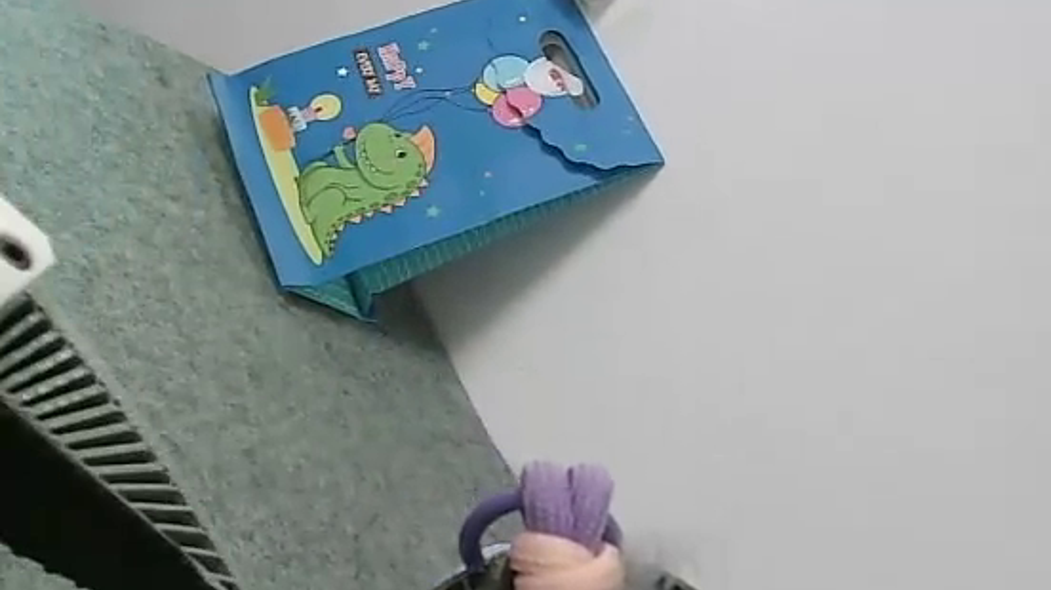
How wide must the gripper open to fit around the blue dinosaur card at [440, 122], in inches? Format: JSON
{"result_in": 10.5}

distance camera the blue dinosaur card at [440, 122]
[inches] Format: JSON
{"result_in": 23.5}

